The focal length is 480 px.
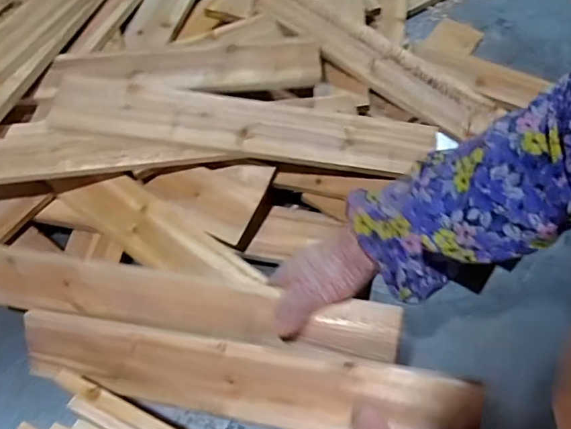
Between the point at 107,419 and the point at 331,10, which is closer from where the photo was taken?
the point at 107,419

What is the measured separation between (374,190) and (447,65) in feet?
0.938

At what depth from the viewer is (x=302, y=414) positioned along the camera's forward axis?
0.463 meters

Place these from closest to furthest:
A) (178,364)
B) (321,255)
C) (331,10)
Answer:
(321,255)
(178,364)
(331,10)

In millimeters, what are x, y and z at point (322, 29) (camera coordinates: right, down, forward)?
(55, -275, 715)

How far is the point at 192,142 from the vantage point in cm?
61.2

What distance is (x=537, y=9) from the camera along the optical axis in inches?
37.56

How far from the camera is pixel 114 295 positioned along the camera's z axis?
1.737 ft

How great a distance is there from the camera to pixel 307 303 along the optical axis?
1.446 ft

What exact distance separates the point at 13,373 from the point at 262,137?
0.429m

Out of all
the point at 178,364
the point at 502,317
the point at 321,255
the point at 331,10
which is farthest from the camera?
the point at 331,10

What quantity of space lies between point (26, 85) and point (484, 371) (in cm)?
68.1

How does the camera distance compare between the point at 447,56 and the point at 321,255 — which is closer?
the point at 321,255

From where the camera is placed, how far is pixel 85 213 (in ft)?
2.058

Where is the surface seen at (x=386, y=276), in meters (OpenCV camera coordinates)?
(0.090, 0.055, 0.427)

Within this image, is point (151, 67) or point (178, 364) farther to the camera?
point (151, 67)

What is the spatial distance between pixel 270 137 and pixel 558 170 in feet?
1.143

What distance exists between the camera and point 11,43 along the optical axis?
2.168 feet

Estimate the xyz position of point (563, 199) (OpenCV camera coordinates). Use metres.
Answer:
(0.213, -0.012, 0.371)

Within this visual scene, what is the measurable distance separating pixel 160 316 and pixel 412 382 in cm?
27.1

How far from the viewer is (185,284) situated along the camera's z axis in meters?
0.500

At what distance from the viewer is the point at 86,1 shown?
0.759m

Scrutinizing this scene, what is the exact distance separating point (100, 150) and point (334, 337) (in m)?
0.372
